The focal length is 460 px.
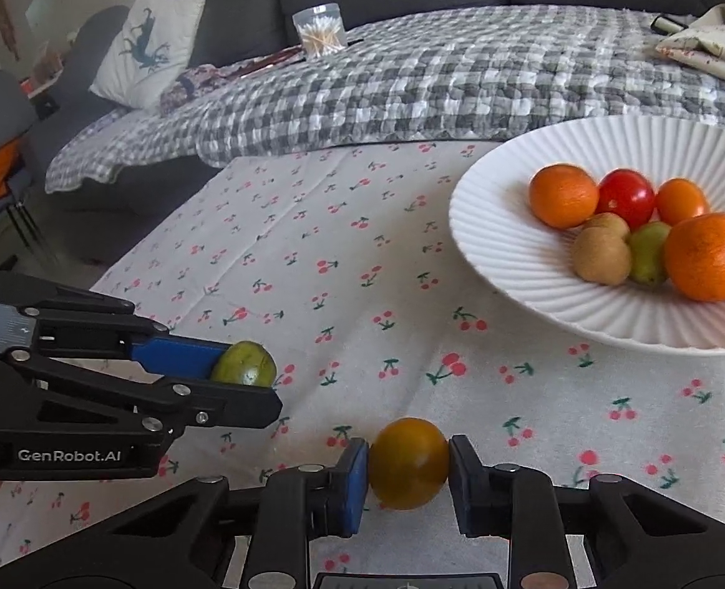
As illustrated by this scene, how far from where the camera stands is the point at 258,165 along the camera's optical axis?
0.497 metres

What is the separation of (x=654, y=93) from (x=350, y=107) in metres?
0.282

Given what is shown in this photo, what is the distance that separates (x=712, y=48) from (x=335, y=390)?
0.384 meters

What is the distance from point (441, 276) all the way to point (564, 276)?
72mm

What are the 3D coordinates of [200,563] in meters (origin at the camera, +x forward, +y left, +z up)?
(0.064, 0.028, -0.043)

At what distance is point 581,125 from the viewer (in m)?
0.269

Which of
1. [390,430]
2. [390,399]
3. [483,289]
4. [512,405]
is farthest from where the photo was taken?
[483,289]

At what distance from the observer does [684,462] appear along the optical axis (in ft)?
0.422

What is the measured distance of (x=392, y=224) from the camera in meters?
0.312

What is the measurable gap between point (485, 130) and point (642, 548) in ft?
1.166

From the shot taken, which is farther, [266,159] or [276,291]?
[266,159]

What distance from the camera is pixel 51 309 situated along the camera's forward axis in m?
0.177

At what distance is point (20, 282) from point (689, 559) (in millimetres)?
259

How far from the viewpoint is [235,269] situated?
33.8 cm

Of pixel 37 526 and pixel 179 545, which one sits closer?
pixel 179 545

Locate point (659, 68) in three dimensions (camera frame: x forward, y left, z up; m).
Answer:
(0.301, -0.242, 0.200)

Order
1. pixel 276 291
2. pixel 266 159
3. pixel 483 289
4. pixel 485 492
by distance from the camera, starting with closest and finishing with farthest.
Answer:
1. pixel 485 492
2. pixel 483 289
3. pixel 276 291
4. pixel 266 159

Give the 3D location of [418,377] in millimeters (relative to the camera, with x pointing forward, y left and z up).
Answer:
(204, -25, -37)

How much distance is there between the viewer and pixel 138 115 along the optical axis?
1.074 m

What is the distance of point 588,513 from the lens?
3.01 inches

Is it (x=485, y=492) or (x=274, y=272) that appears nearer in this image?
(x=485, y=492)

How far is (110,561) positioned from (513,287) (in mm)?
158

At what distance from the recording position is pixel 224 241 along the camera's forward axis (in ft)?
1.241
